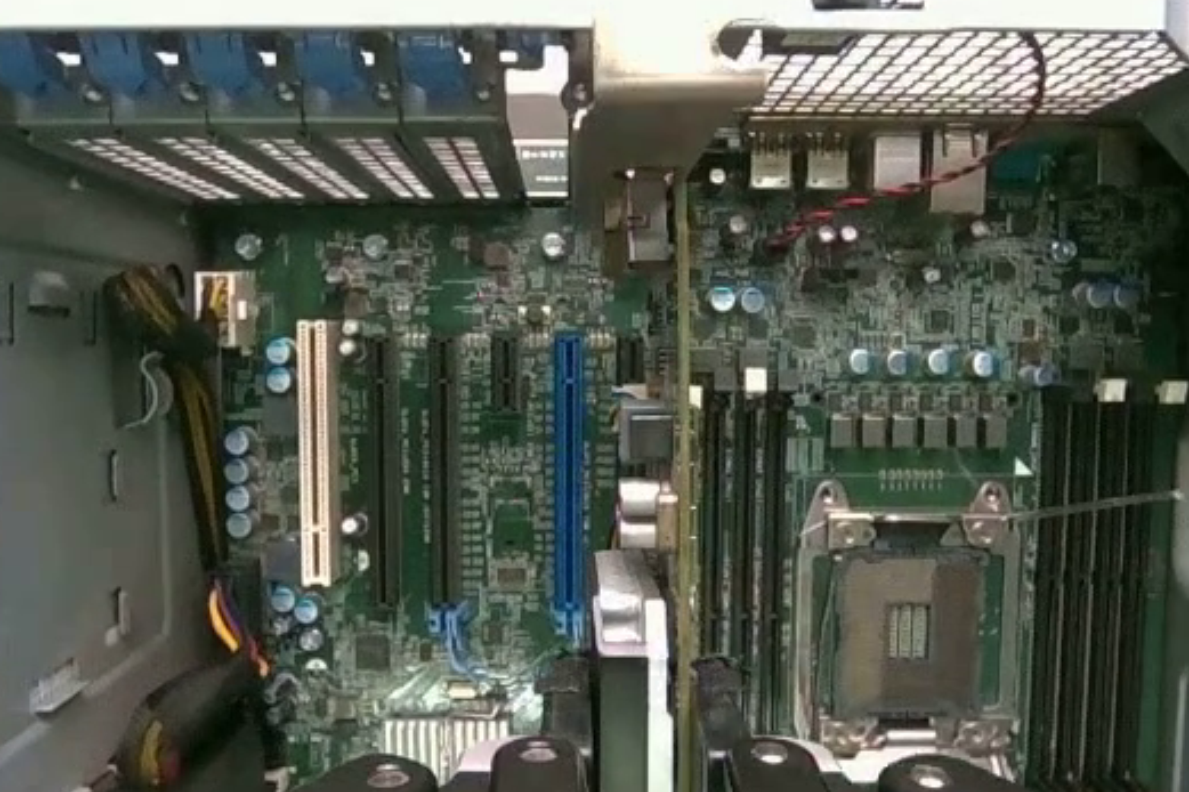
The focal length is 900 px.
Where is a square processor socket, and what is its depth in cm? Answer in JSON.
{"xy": [909, 608], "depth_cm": 30.5}
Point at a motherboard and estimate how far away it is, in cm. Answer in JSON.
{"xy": [923, 377], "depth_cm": 30.0}
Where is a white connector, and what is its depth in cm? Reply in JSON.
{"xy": [316, 334], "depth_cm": 28.3}
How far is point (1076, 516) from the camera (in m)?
0.299
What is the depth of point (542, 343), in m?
0.299
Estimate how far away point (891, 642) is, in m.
0.306
